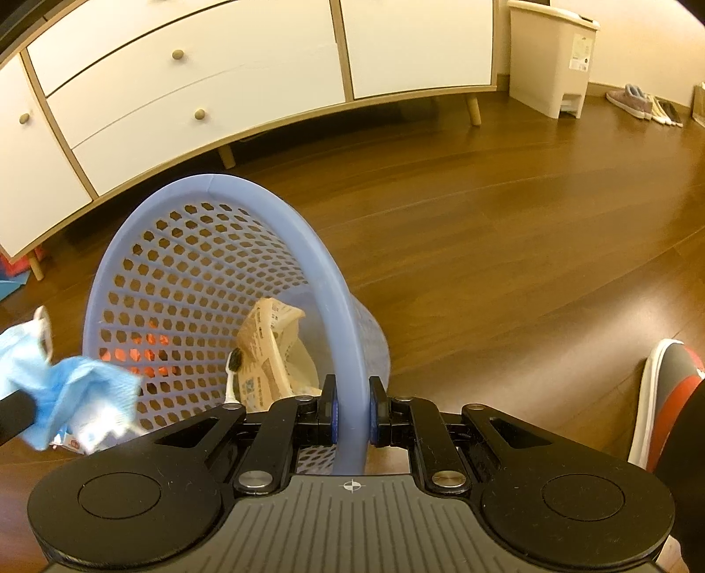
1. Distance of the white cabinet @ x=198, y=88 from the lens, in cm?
The range from the camera to the white cabinet @ x=198, y=88 is 48.8 cm.
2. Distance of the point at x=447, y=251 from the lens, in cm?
The range from the camera to the point at x=447, y=251 is 48.8 cm.
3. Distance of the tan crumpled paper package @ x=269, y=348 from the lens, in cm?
The range from the camera to the tan crumpled paper package @ x=269, y=348 is 23.3 cm.
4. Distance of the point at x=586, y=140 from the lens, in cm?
The range from the camera to the point at x=586, y=140 is 70.4 cm.
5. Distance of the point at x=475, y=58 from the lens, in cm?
The range from the camera to the point at x=475, y=58 is 56.7 cm.
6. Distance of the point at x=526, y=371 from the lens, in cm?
The range from the camera to the point at x=526, y=371 is 35.5 cm.
